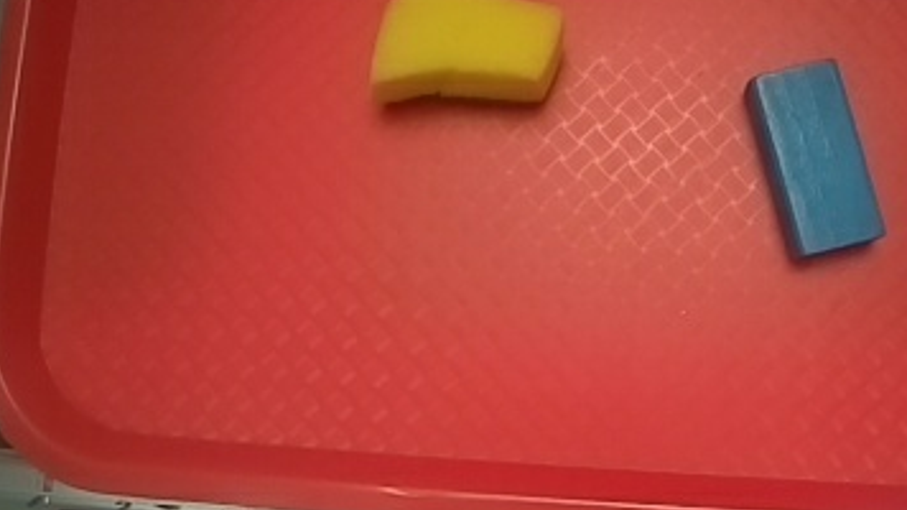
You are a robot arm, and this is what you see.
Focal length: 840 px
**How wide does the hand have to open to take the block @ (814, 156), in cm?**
I'd say 3.2 centimetres.

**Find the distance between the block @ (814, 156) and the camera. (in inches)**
Looks like 10.7 inches.

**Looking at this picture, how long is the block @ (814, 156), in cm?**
I'd say 6.2 centimetres.

